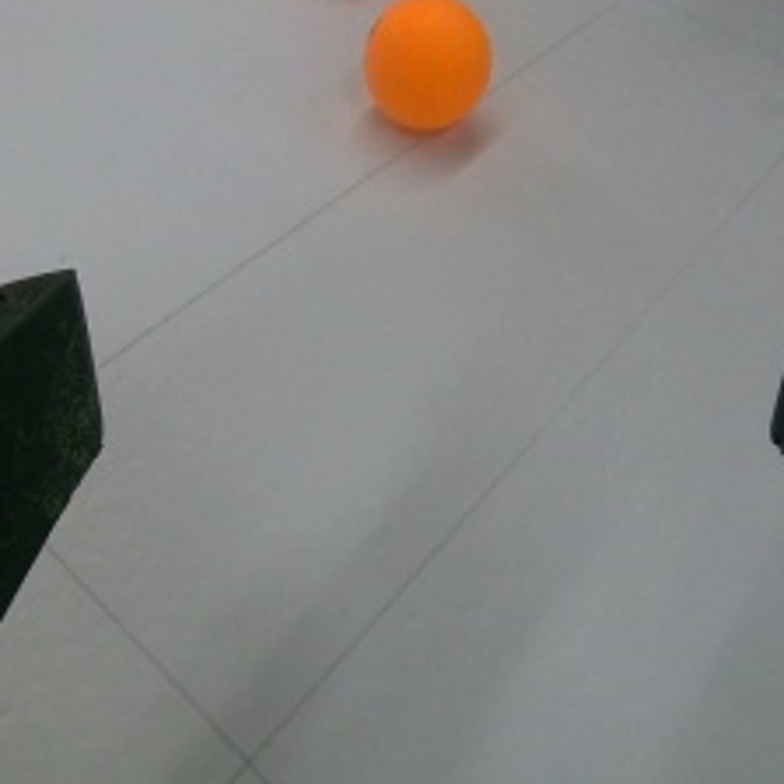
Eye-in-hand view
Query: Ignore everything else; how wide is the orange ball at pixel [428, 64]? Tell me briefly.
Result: Around 3.9 centimetres, I'd say.
